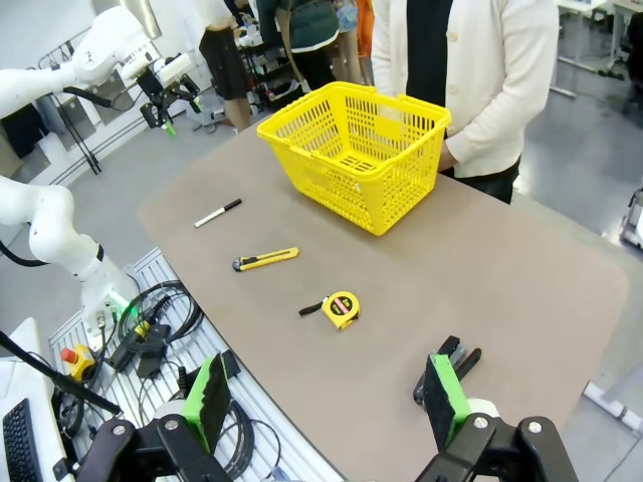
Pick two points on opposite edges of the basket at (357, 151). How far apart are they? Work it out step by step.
Real span ≈ 28.1 cm
Edge pixels: (319, 203), (382, 94)
Apparent span = √((382 - 319)² + (203 - 94)²) = 126 px
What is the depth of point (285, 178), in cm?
93.8
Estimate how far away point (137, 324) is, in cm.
86.9
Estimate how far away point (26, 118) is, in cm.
273.0
